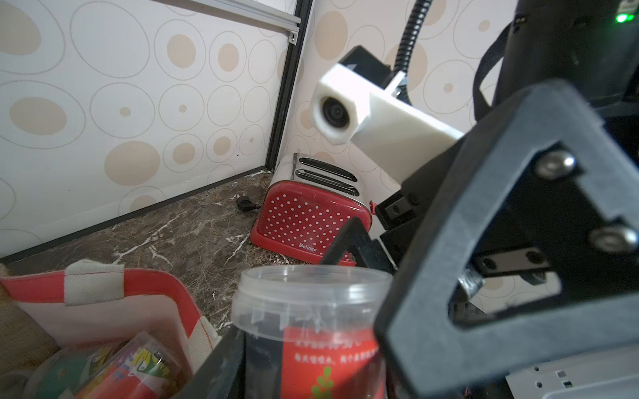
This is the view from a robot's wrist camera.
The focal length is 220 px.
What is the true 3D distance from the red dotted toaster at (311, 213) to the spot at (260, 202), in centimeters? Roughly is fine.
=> 26
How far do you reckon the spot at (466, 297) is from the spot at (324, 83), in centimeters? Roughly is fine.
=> 13
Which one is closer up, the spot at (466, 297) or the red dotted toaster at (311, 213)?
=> spot at (466, 297)
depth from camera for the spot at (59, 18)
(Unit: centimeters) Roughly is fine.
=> 32
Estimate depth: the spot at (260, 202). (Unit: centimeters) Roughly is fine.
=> 68
